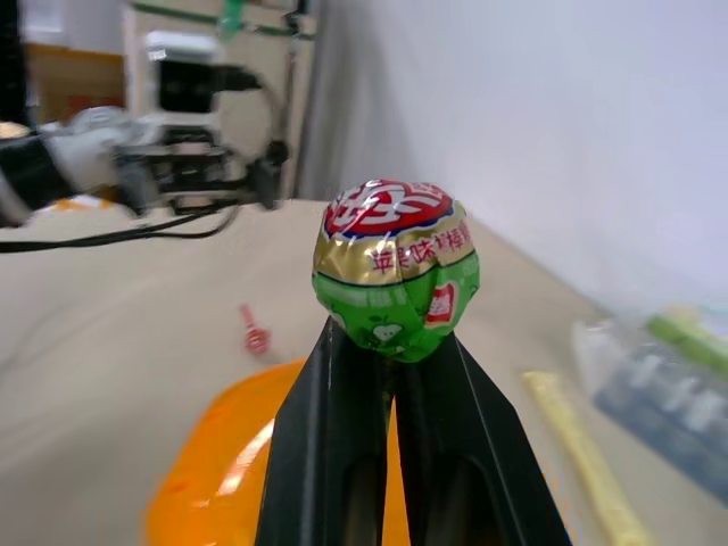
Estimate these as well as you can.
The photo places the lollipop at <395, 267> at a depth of 6.3 centimeters.
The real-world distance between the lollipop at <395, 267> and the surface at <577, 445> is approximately 46.2 centimeters.
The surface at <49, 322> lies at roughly 45.4 centimeters from the camera.
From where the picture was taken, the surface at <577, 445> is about 43.6 centimeters away.
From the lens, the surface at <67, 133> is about 33.0 centimeters away.
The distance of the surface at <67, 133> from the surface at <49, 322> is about 22.2 centimeters.
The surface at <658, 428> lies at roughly 49.2 centimeters from the camera.
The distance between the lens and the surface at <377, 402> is 6.4 centimeters.
